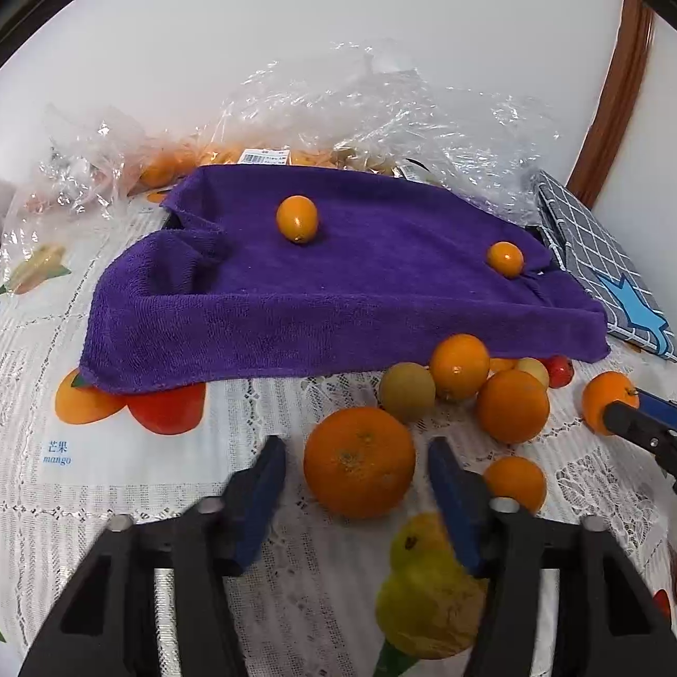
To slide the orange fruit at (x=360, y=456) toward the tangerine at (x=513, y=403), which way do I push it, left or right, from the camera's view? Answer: right
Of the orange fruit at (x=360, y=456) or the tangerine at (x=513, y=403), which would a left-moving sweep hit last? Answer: the orange fruit
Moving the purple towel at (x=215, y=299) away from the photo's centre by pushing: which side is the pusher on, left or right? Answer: right
